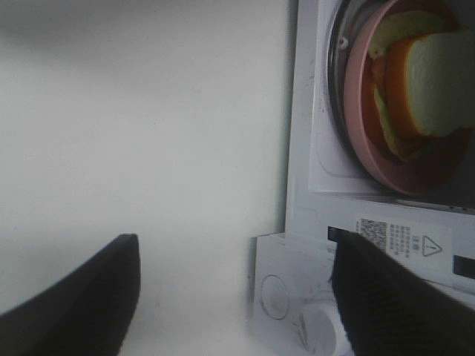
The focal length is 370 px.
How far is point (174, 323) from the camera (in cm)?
32.3
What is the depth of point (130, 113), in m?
0.30
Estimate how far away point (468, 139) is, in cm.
40.2
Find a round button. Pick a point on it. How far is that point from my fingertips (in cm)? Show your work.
Where the fingertips would meet: pixel (238, 261), depth: about 12.0 cm
Round button: pixel (274, 294), depth: about 32.4 cm
Ahead = object depth - fingertip depth = 32.4 - 12.0 = 20.4 cm
Right of the fingertips: about 3.2 cm
Down from the fingertips: about 8.2 cm
Total distance = sqrt(ahead^2 + right^2 + down^2) = sqrt(20.4^2 + 3.2^2 + 8.2^2) = 22.2 cm
